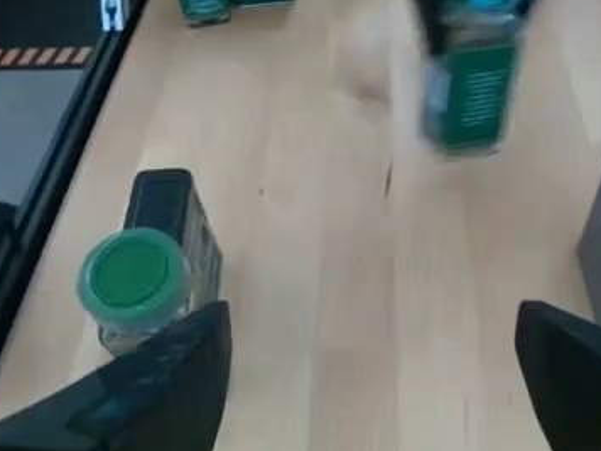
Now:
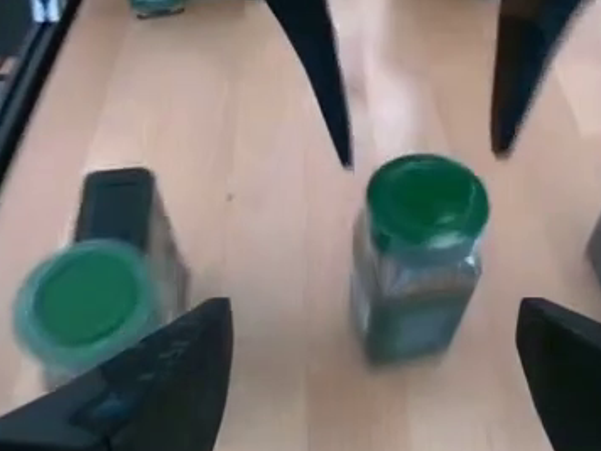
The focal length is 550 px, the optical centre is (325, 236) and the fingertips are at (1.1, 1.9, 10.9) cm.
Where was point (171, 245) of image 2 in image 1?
[206, 232]
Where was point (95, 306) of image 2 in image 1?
[137, 280]
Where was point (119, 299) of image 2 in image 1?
[154, 276]
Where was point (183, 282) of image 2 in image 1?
[216, 263]
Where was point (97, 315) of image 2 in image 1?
[138, 286]
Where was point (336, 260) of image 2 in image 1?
[350, 249]
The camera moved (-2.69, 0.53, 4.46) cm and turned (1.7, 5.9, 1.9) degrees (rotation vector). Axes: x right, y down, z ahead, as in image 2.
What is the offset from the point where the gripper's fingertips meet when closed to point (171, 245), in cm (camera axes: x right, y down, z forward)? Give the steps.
In image 1: (206, 232)
Lens distortion: small
Without the rotation = (206, 232) rotated by (-1.7, -5.9, -1.9) degrees = (145, 253)
Shift in x = 145 - 171 = -26 px
Pixels from centre = 145 - 325 = -180 px
Depth = (focal length * move right - pixels from centre * move ahead) / shift = (550 * (-2.69) - (-180) * 4.46) / (-26) = (-1479.5 - (-802.8)) / (-26) = -676.7 / (-26) = 26.0 cm
Right of the camera = (x - centre x) * depth / focal length = (171 - 325) * 26.0 / 550 = -7.3 cm
Down from the camera = (y - centre y) * depth / focal length = (245 - 236) * 26.0 / 550 = 0.4 cm
From the fingertips = (right, down, depth) - fingertips = (-7.3, 0.4, 26.0) - (1.1, 1.9, 10.9) = (-8.4, -1.5, 15.1) cm
Would the fingertips close on that exact spot? no
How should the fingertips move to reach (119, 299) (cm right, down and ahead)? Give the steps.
In image 1: (154, 276)
Lens distortion: small
Without the rotation = (154, 276) rotated by (-1.7, -5.9, -1.9) degrees = (91, 301)
Shift in x = 91 - 119 = -28 px
Pixels from centre = 91 - 325 = -234 px
Depth = (focal length * move right - pixels from centre * move ahead) / shift = (550 * (-2.69) - (-234) * 4.46) / (-28) = (-1479.5 - (-1043.64)) / (-28) = -435.86 / (-28) = 15.6 cm
Right of the camera = (x - centre x) * depth / focal length = (119 - 325) * 15.6 / 550 = -5.8 cm
Down from the camera = (y - centre y) * depth / focal length = (299 - 236) * 15.6 / 550 = 1.8 cm
From the fingertips = (right, down, depth) - fingertips = (-5.8, 1.8, 15.6) - (1.1, 1.9, 10.9) = (-6.9, -0.1, 4.7) cm
Would the fingertips close on that exact spot? no
